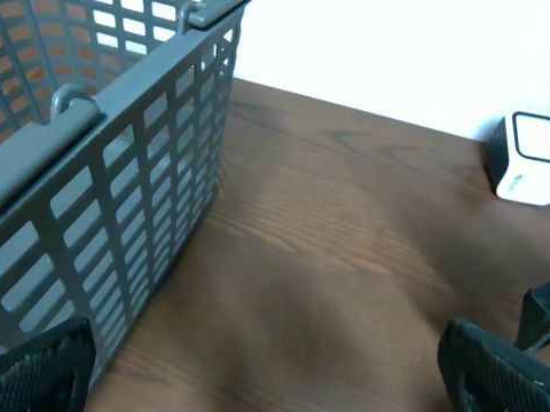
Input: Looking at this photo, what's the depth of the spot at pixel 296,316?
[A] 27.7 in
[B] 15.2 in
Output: [B] 15.2 in
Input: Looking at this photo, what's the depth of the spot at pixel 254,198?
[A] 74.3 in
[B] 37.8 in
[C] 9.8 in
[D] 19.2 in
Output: [D] 19.2 in
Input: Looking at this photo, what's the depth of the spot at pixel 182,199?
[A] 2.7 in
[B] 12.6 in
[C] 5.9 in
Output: [B] 12.6 in
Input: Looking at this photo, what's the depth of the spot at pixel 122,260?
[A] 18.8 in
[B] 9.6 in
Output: [B] 9.6 in
